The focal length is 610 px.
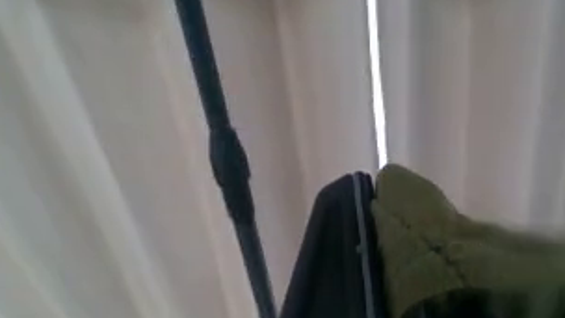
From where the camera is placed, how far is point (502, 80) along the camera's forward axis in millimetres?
737

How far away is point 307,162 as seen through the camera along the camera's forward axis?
2.932 ft

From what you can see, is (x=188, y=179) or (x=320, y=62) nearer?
(x=320, y=62)

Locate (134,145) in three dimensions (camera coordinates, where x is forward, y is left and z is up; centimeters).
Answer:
(87.4, 20.4, 1.7)

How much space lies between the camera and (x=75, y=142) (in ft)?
2.951

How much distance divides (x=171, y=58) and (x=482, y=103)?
1.310ft

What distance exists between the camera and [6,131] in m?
0.909

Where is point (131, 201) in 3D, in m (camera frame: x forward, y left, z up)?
(0.926, 0.224, -0.065)

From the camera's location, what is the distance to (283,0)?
748 mm

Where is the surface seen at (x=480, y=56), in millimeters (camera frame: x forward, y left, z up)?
(734, -244, 125)

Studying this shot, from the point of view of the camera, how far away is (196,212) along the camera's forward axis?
0.972 m

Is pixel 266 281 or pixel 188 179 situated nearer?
pixel 266 281

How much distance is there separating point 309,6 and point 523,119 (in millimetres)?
303

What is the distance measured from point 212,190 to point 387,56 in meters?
0.334

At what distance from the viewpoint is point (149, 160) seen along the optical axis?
2.928 ft

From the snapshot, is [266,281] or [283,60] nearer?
[266,281]

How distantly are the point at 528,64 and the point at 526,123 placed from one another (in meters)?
0.085

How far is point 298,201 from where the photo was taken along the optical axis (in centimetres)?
94.6

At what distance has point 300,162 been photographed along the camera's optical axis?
90.1 centimetres

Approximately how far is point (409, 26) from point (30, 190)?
64.2 centimetres

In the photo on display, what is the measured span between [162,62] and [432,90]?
345 millimetres
